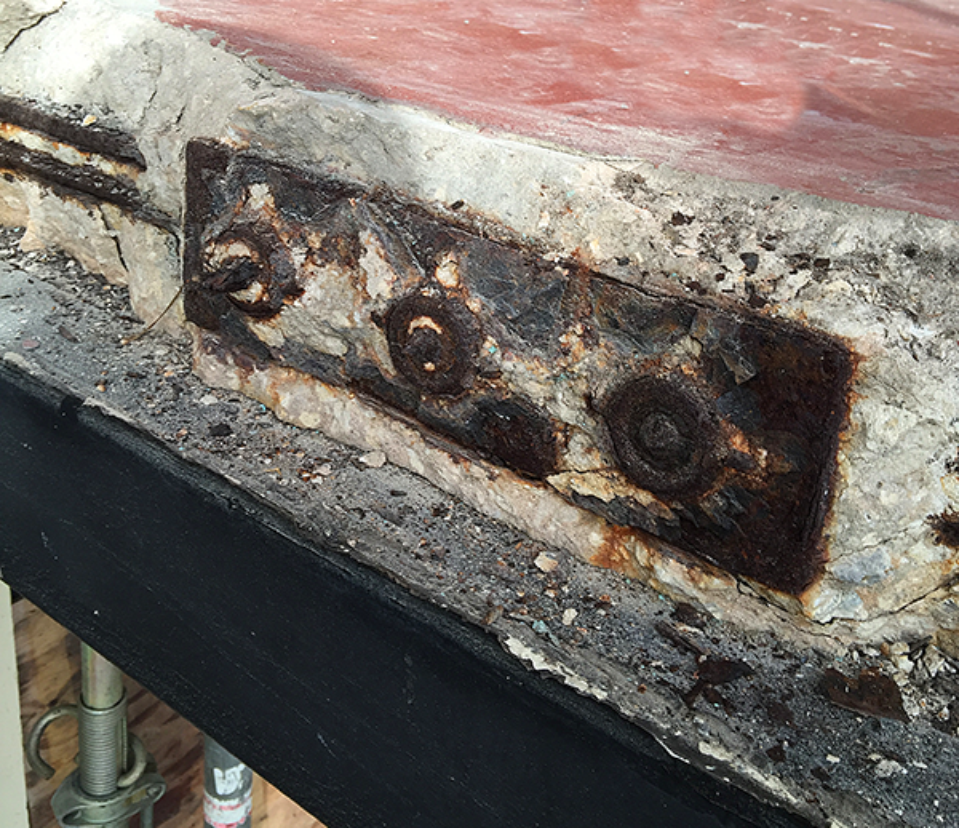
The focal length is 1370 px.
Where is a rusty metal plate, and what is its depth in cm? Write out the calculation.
Location: (529, 362)
Edges: (189, 213), (827, 486)
Size in the image = √((827 − 189)² + (486 − 213)²) = 694 px
True size ≈ 27.4 cm
Distance from the camera = focal length × true size / size in the image = 1370 × 27.4 / 694 = 54.1 cm
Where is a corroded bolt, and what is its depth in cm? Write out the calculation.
Location: (664, 435)
Edges: (627, 381), (702, 491)
Size in the image = √((702 − 627)² + (491 − 381)²) = 133 px
True size ≈ 5.0 cm
Distance from the camera = focal length × true size / size in the image = 1370 × 5.0 / 133 = 51.5 cm
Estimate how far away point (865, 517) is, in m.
0.488
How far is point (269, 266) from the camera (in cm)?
59.8
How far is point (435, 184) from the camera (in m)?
0.549
